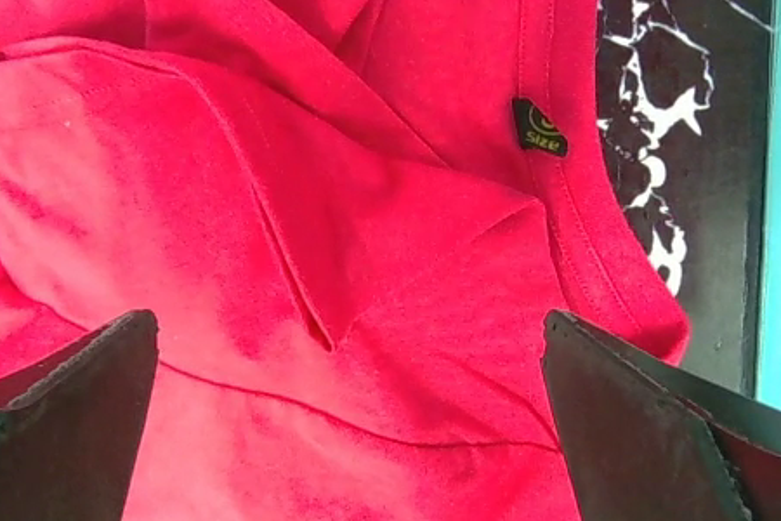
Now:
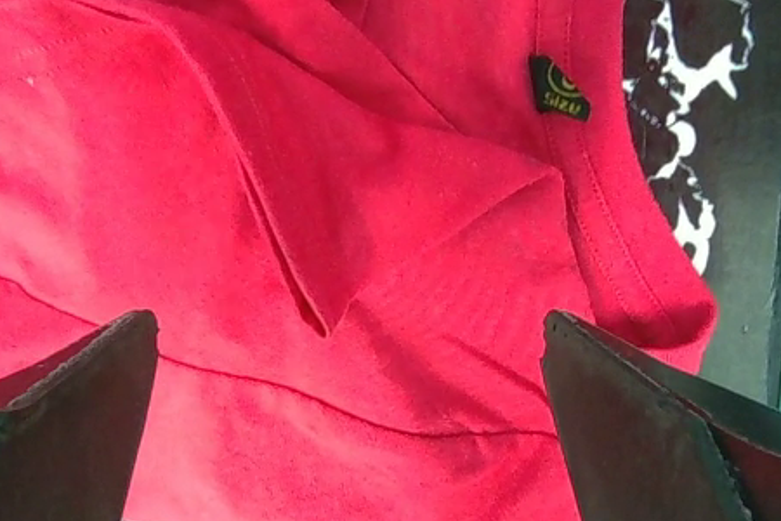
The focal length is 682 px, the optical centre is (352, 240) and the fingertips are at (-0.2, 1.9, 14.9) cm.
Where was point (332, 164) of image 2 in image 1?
[336, 196]
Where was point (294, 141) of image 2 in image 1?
[302, 176]
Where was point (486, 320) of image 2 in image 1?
[478, 338]
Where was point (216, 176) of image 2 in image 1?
[232, 208]
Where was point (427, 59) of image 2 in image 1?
[421, 103]
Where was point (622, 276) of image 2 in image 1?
[601, 297]
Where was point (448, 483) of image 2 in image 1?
[446, 492]
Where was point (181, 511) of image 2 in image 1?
[196, 519]
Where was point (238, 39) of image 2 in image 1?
[253, 86]
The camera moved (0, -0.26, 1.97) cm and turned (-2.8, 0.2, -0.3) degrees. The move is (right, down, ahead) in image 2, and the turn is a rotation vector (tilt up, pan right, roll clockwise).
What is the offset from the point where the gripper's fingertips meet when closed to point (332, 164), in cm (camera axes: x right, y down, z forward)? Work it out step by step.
Same point in image 1: (336, 196)
Lens distortion: small
Corrected for the turn = (336, 196) rotated by (2.8, -0.2, 0.3) degrees = (334, 162)
Parallax in x = 334 − 332 = 2 px, too small to triangulate
Depth ≈ 17.7 cm
Right of the camera = (x − centre x) × depth / focal length = (332 − 352) × 17.7 / 682 = -0.5 cm
Down from the camera = (y − centre y) × depth / focal length = (164 − 240) × 17.7 / 682 = -2.0 cm
From the fingertips = (right, down, depth) − fingertips = (-0.5, -2.0, 17.7) − (-0.2, 1.9, 14.9) = (-0.3, -3.9, 2.8) cm
Would the fingertips close on that exact spot? no
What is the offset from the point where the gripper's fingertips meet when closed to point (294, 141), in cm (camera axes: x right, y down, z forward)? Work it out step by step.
Same point in image 1: (302, 176)
Lens distortion: small
Corrected for the turn = (302, 176) rotated by (2.8, -0.2, 0.3) degrees = (300, 142)
Parallax in x = 300 − 294 = 6 px, too small to triangulate
Depth ≈ 17.1 cm
Right of the camera = (x − centre x) × depth / focal length = (294 − 352) × 17.1 / 682 = -1.5 cm
Down from the camera = (y − centre y) × depth / focal length = (141 − 240) × 17.1 / 682 = -2.5 cm
From the fingertips = (right, down, depth) − fingertips = (-1.5, -2.5, 17.1) − (-0.2, 1.9, 14.9) = (-1.3, -4.4, 2.2) cm
Would the fingertips close on that exact spot? no
